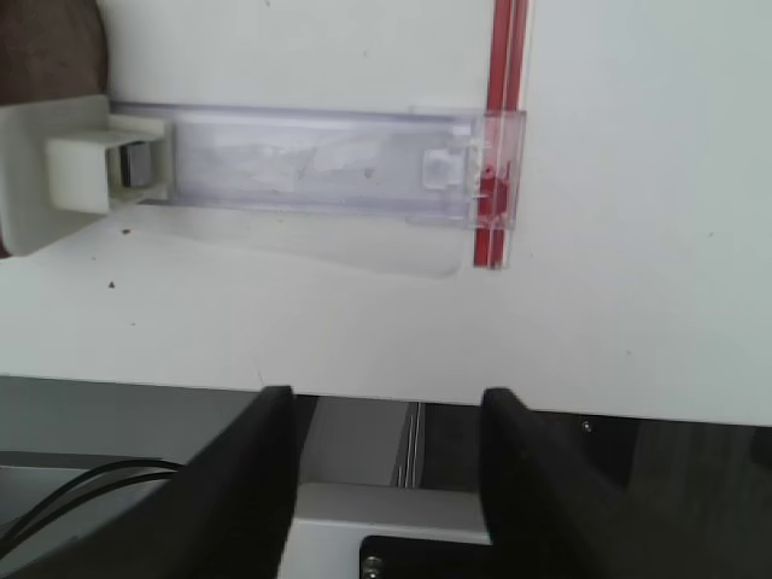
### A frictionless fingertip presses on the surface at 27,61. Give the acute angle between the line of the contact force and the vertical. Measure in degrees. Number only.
79

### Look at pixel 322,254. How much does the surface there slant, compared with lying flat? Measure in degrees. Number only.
0

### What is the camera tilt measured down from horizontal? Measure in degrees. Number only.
69

